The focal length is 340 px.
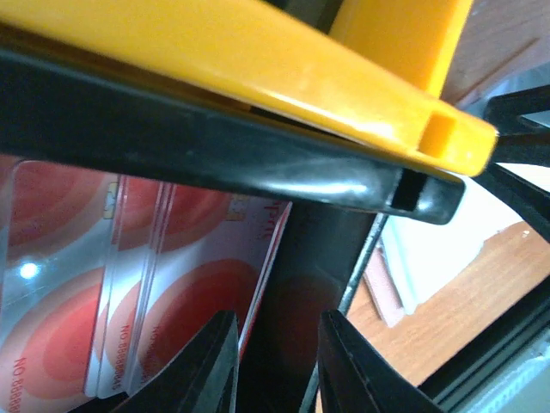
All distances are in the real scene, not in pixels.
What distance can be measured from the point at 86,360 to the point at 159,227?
0.048m

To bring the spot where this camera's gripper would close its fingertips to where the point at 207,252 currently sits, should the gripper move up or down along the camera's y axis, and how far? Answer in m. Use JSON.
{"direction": "up", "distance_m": 0.020}

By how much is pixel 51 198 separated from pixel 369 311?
17.4cm

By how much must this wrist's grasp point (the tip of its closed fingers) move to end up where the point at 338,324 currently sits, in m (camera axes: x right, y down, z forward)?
(0.014, -0.007, -0.014)

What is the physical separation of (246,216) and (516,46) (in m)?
0.175

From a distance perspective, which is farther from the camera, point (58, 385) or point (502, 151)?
point (502, 151)

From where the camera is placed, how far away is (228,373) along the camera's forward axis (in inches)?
3.40

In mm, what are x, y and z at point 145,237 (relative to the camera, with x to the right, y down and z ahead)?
(-38, 9, 100)

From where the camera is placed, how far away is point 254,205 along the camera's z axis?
0.115 metres

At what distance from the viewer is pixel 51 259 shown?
0.089m

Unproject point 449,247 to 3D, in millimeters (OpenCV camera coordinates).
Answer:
(102, 23, 193)

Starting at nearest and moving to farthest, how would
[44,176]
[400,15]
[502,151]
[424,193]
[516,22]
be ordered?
[424,193], [44,176], [400,15], [502,151], [516,22]

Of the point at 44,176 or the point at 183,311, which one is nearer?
the point at 44,176

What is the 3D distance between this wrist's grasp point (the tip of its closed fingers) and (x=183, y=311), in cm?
3.8

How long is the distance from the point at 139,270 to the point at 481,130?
3.76 inches

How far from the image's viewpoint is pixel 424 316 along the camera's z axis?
23.2 centimetres

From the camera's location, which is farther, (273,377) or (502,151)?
(502,151)

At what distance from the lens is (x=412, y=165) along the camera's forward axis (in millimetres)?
57

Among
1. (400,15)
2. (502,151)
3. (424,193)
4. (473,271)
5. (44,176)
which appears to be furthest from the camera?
(473,271)

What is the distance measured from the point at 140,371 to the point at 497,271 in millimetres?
264

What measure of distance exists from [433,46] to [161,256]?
0.101m

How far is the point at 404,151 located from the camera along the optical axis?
5.4cm

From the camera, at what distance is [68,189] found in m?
0.085

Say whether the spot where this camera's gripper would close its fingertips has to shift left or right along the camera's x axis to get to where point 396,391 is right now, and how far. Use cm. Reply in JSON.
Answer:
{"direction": "right", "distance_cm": 1.9}

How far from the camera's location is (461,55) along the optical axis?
6.31 inches

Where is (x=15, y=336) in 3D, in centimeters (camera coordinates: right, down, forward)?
(-7.0, 3.5, 9.0)

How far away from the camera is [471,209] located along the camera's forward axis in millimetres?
202
